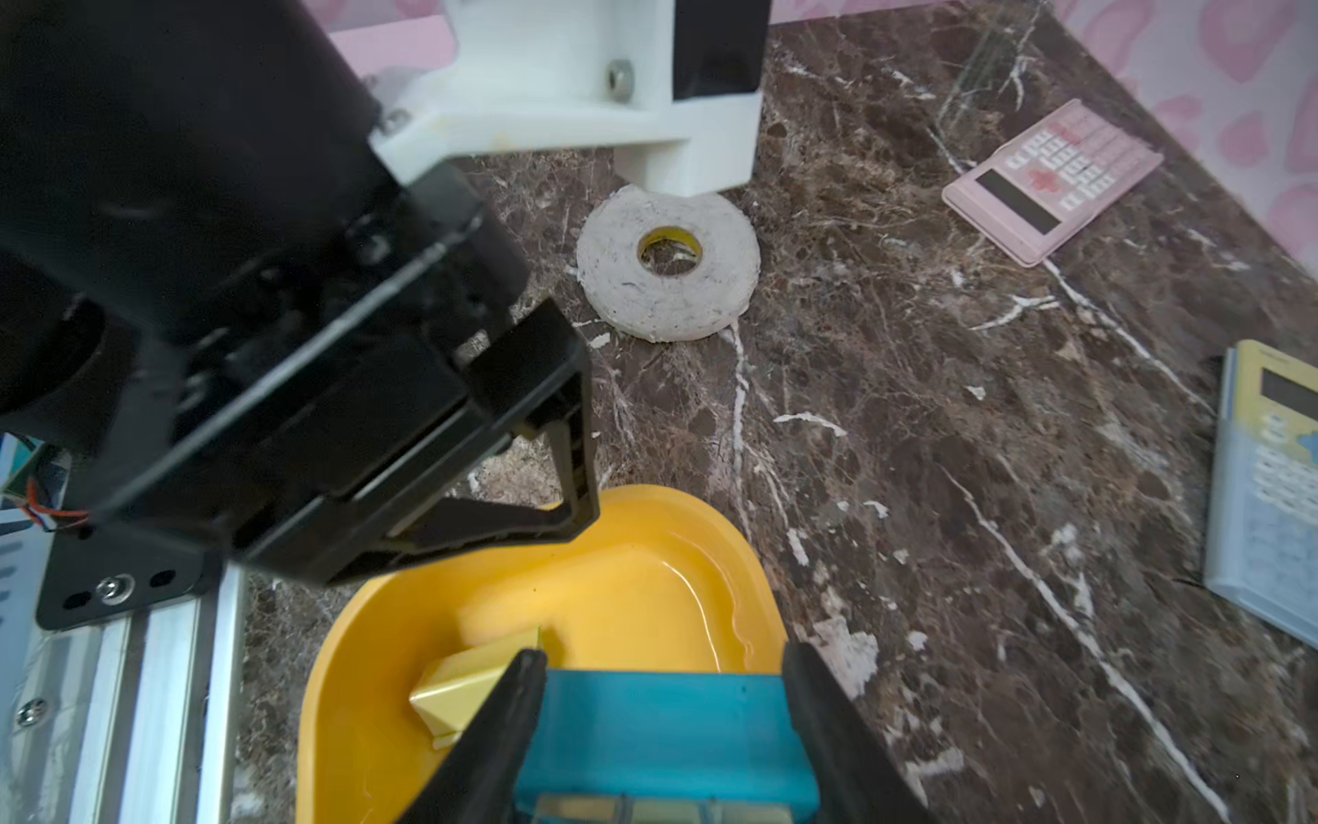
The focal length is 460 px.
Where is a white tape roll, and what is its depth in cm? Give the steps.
Pixel: (661, 307)
Edges: (577, 256), (757, 276)
Apparent size = √((757 - 577)² + (276 - 256)²) = 181 px
Real size ≈ 11.7 cm
Depth = focal length × real size / apparent size = 460 × 11.7 / 181 = 29.7 cm
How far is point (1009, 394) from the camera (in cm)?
28.2
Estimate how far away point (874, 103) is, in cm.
38.7
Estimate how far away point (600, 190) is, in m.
0.338
